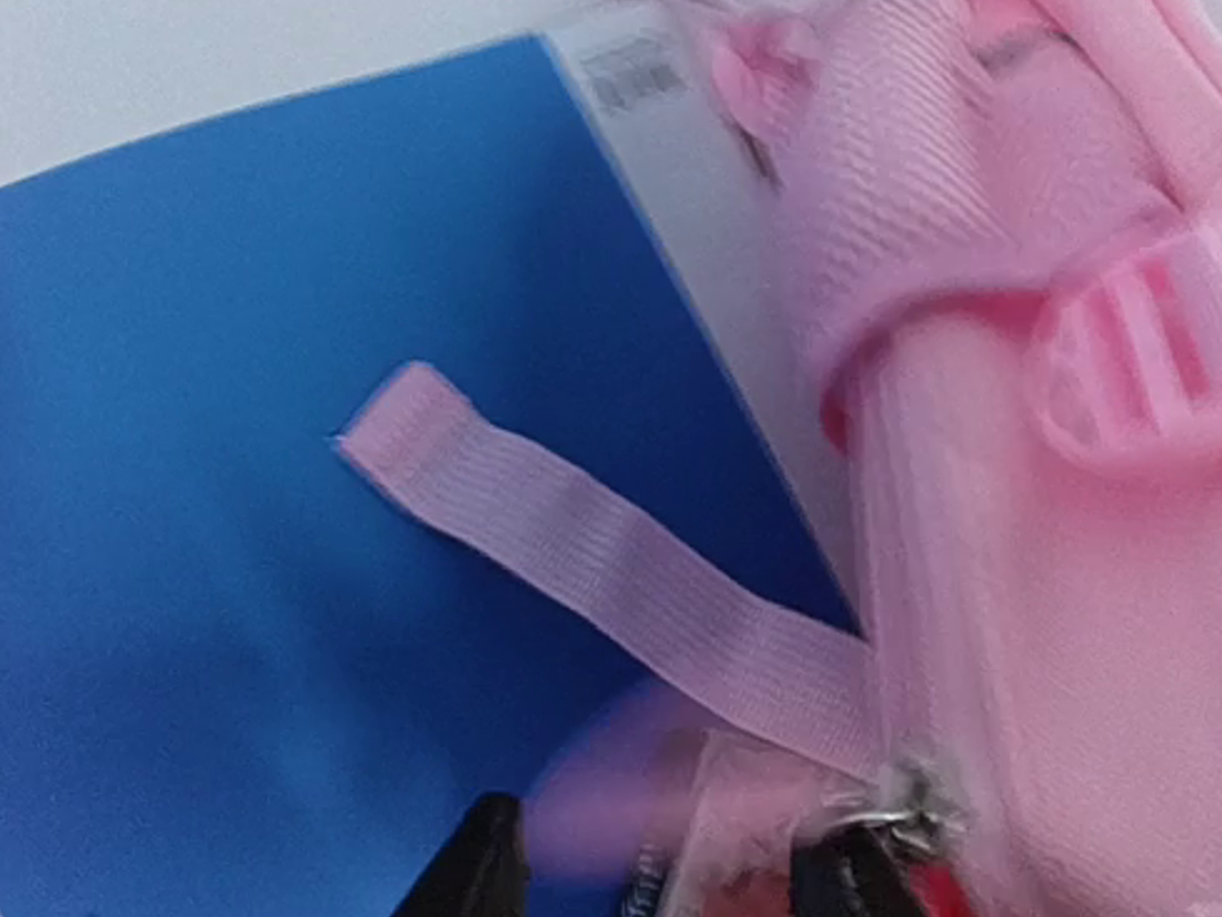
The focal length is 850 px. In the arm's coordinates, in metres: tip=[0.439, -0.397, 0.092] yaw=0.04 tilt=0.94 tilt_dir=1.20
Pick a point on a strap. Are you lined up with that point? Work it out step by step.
Strap: pixel (775, 670)
Spot straight below the gripper: (484, 777)
Gap right in the image ≈ 0.061 m
Gap up in the image ≈ 0.024 m
Image right, in the arm's axes = (cos(yaw), sin(yaw)) = (cos(0.04), sin(0.04)) = (0.999, 0.040)
Image up, in the arm's axes = (-sin(yaw), cos(yaw)) = (-0.040, 0.999)
Move = gap right × image right + gap up × image up = 0.061 × (0.999, 0.040) + 0.024 × (-0.040, 0.999) = (0.060, 0.026) m
New position = tip + move = (0.439, -0.397) + (0.060, 0.026) = (0.499, -0.371) m
Distance to move = √(0.060² + 0.026²) = 0.065 m
Lined up (within 0.02 m)? 0.065 ≥ 0.02, so no
